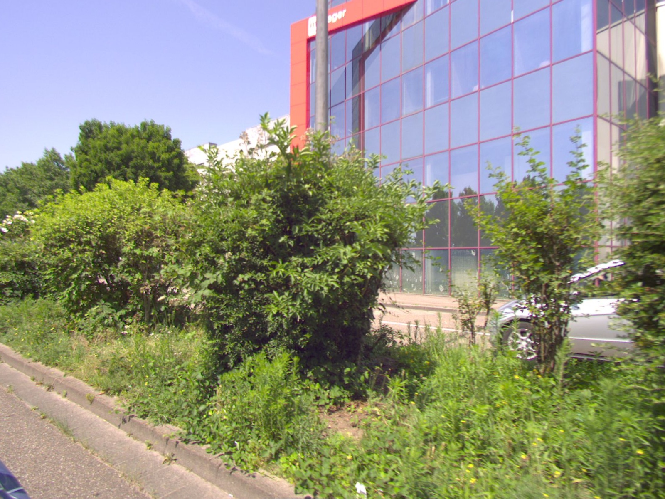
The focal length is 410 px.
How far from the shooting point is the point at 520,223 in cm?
350

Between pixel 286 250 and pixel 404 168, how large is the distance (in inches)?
44.8

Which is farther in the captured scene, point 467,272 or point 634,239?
point 467,272

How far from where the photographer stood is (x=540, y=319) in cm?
367

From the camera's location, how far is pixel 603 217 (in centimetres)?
323

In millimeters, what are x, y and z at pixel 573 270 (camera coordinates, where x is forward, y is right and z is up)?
(3147, 1763, -148)

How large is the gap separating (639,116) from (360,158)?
1.93 m

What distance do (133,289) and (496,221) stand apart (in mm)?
4863

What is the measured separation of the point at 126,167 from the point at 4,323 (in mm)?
24748

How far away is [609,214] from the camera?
10.8 ft

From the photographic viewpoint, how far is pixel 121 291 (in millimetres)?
6186

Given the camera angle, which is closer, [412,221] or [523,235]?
[412,221]

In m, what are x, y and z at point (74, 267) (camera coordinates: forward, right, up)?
(5.81, -3.74, -0.25)

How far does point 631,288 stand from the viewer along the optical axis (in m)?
2.35

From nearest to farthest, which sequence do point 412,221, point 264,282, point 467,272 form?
point 412,221 < point 264,282 < point 467,272

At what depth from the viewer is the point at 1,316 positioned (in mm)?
8273

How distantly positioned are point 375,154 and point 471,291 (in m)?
1.49

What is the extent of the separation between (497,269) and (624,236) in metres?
1.19

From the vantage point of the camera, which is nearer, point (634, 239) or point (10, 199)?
point (634, 239)

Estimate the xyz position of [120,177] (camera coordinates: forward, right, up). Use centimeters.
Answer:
(2852, -1500, 492)

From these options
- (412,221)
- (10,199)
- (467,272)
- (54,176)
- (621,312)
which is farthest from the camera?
(10,199)

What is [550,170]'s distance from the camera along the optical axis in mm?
3326

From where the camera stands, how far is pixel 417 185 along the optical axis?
3.04 m
